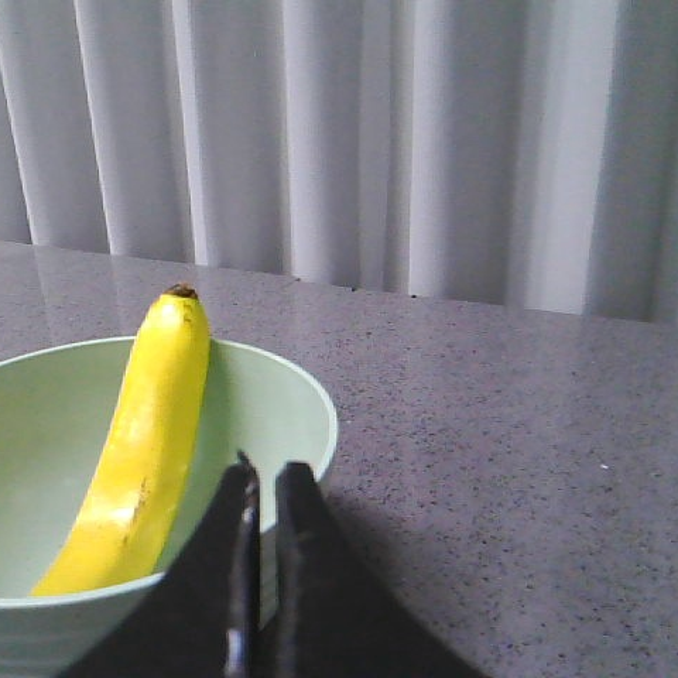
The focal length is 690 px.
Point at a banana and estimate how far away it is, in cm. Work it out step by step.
Pixel: (126, 516)
Edge pixels: (107, 439), (187, 472)
Apparent size = √((187 - 107)² + (472 - 439)²) = 87 px
True size ≈ 3.9 cm
Depth = focal length · true size / apparent size = 690 · 3.9 / 87 = 30.9 cm
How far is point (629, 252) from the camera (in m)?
0.607
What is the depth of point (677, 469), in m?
0.399
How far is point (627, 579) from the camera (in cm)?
32.1
